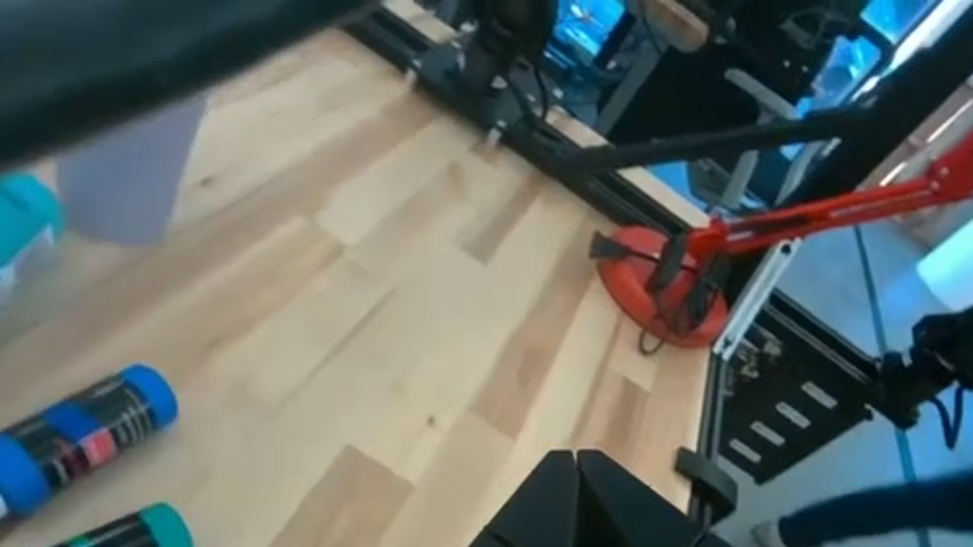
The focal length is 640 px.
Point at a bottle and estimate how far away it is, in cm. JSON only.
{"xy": [46, 451], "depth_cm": 25.8}
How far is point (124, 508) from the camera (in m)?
0.287
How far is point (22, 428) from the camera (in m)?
0.260
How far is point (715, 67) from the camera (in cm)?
183.8
